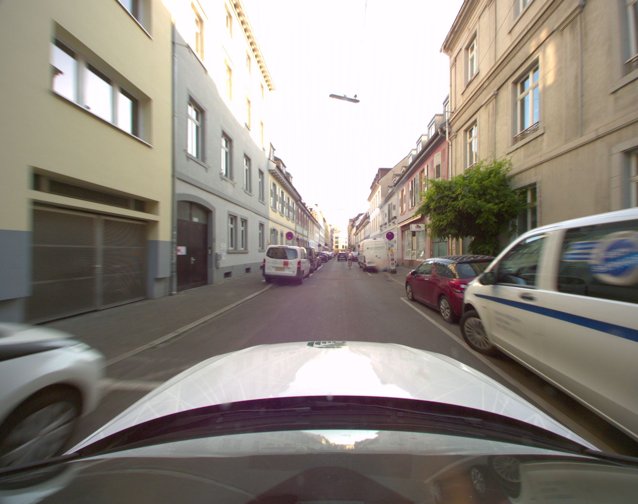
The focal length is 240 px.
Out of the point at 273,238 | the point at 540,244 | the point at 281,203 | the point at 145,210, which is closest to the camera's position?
the point at 540,244

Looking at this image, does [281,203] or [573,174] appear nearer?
[573,174]

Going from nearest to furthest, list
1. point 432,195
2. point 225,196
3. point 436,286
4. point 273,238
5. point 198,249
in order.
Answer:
point 436,286 → point 432,195 → point 198,249 → point 225,196 → point 273,238

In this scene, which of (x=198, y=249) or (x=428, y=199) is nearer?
(x=428, y=199)

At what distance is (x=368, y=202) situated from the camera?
48.4m

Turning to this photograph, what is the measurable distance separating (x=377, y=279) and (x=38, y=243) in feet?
43.9

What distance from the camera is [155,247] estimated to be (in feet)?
23.9

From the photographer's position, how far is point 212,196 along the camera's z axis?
34.7 ft

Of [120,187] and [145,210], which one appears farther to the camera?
[145,210]

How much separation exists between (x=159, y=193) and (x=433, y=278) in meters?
8.22

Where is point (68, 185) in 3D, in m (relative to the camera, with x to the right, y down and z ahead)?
(-5.56, -1.41, 5.21)

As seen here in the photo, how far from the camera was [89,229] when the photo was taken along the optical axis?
5540 mm

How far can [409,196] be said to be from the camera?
20.5 m

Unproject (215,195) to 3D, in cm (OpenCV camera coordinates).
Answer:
(-489, -250, 1086)

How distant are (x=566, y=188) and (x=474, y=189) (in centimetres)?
209

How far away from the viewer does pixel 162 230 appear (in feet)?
24.3

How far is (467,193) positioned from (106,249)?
1044 cm

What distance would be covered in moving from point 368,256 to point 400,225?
575 centimetres

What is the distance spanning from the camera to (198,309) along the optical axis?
6541mm

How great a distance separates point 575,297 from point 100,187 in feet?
27.0

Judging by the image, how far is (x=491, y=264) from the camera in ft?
11.1

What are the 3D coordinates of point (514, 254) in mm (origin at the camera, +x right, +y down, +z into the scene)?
(2317, 46, 2901)

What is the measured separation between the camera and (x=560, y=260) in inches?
83.8
